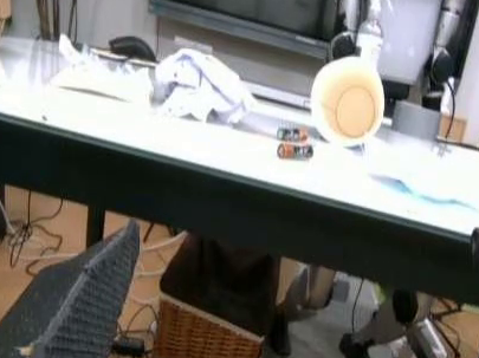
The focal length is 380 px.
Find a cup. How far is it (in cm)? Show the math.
Pixel: (351, 98)
Edges: (310, 101), (383, 101)
Apparent size = 383 - 310 = 73 px
Actual size ~ 9.0 cm
Distance = focal length * actual size / apparent size = 380 * 9.0 / 73 = 46.8 cm
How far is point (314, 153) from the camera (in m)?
0.380
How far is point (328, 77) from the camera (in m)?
0.484
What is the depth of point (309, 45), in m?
2.364
